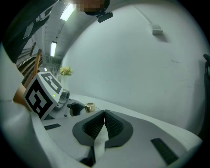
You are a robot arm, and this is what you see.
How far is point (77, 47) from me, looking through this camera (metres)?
around 0.748 m
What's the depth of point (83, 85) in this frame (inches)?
around 24.7 in
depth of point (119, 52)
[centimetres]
around 32.9 cm
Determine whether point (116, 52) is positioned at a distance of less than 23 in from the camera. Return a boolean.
true
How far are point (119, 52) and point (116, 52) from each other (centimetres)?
around 2.4 cm
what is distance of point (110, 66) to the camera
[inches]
around 15.2 in
